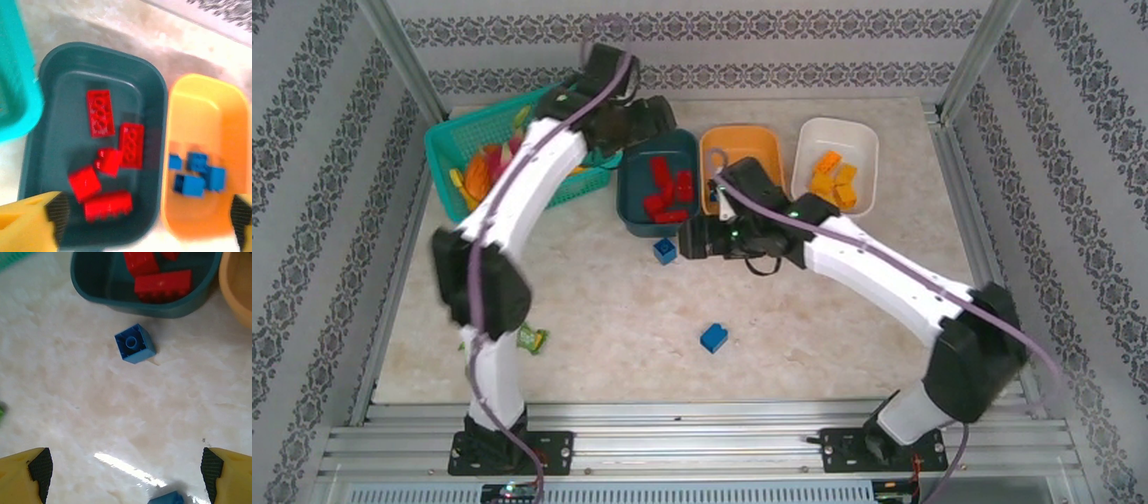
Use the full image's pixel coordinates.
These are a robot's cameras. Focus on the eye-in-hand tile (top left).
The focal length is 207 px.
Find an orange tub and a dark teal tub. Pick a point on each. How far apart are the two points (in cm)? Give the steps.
Orange tub: pixel (209, 120), depth ≈ 39.8 cm
Dark teal tub: pixel (67, 104), depth ≈ 29.4 cm
Offset across the image ≈ 23.4 cm
Depth offset = 39.8 - 29.4 = 10.4 cm
Straight-line distance = √(offset across the image² + depth offset²) = √(23.4² + 10.4²) = 25.6 cm
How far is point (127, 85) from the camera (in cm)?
33.0
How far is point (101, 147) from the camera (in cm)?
30.9
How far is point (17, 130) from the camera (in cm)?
18.0
